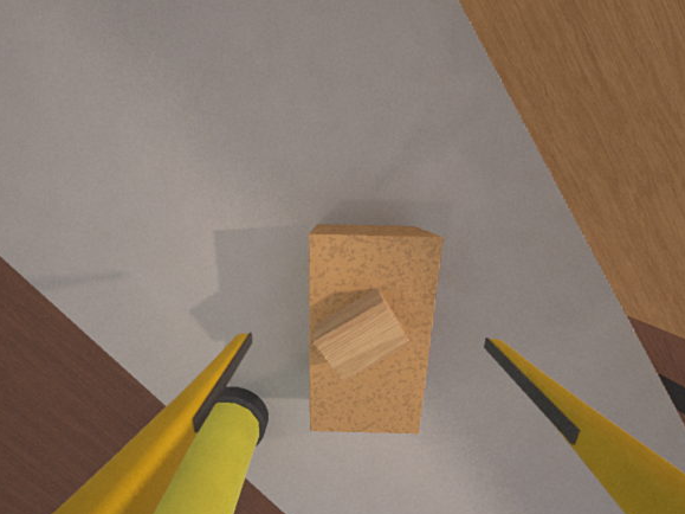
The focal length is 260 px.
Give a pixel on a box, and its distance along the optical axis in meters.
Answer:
(409, 299), 0.215 meters

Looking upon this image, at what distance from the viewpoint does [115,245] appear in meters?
0.283

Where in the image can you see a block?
[360, 335]

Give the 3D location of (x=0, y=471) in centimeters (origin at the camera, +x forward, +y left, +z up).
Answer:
(139.2, 197.7, -124.5)

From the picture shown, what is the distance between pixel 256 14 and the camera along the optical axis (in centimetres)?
24.1

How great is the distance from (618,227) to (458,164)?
594mm

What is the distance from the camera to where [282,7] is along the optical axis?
24.0 cm

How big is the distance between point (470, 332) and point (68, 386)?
1941 millimetres

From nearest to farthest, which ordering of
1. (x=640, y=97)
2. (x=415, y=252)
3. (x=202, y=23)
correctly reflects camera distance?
1. (x=415, y=252)
2. (x=202, y=23)
3. (x=640, y=97)

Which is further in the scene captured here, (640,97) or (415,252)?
(640,97)

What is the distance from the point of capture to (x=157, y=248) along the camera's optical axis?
284mm

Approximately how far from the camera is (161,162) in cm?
26.6

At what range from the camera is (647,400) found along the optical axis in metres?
0.339

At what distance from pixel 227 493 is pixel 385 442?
0.206 metres

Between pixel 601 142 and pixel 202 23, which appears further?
pixel 601 142

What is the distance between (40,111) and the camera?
9.97 inches

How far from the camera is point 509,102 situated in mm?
261

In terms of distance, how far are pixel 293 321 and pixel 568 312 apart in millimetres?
324

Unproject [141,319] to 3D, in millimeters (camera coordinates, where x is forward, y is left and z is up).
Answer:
(302, 243, -76)
